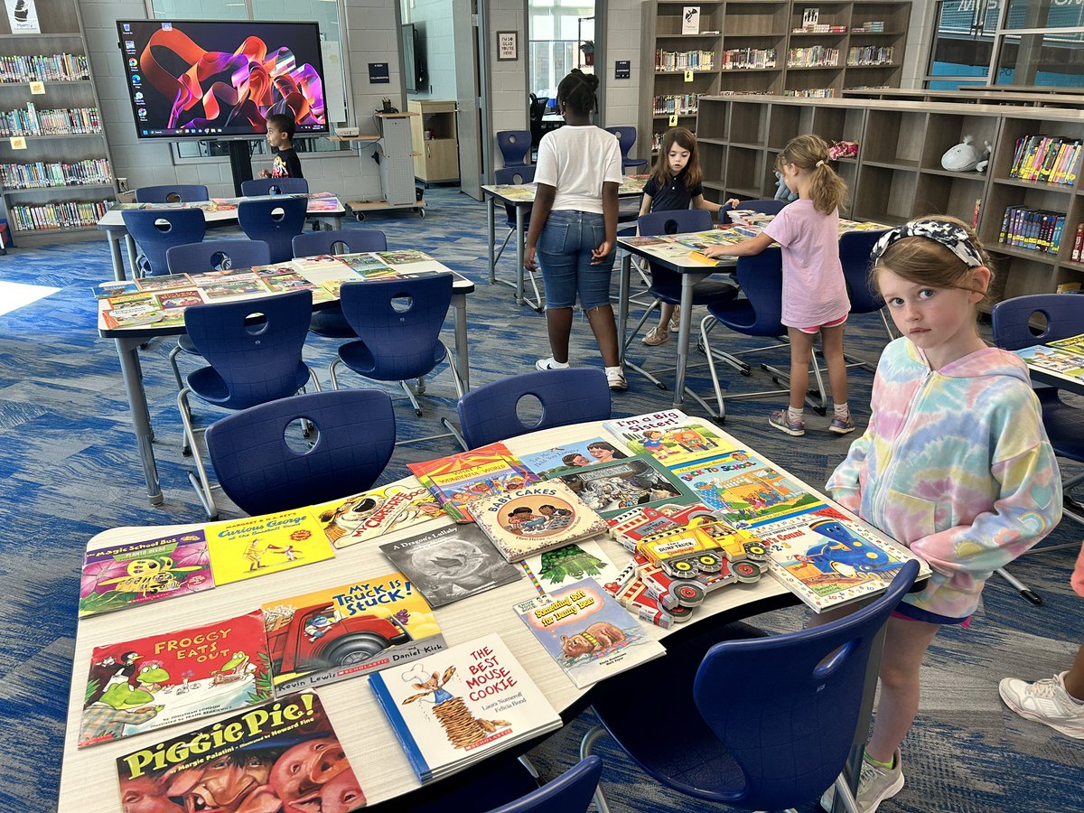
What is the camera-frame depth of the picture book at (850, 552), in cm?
155.2
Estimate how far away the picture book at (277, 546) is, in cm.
162.9
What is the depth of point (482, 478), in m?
1.88
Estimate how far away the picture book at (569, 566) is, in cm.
155.3
